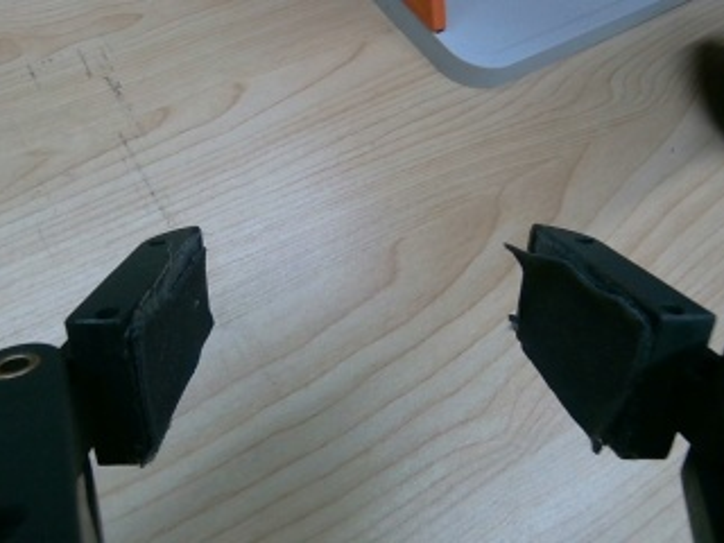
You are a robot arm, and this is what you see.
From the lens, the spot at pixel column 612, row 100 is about 24 centimetres away.
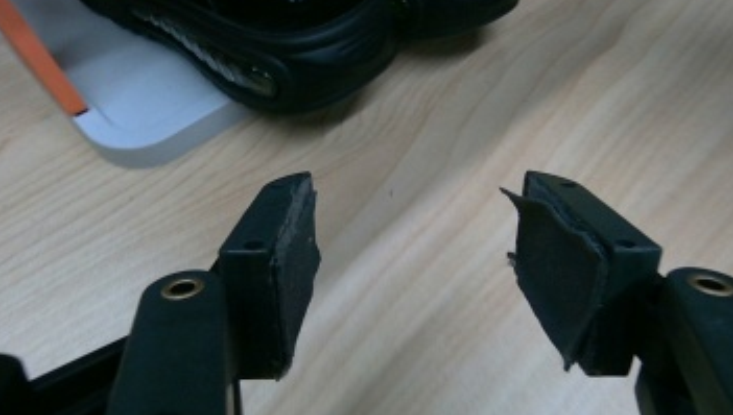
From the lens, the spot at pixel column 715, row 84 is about 22 centimetres away.
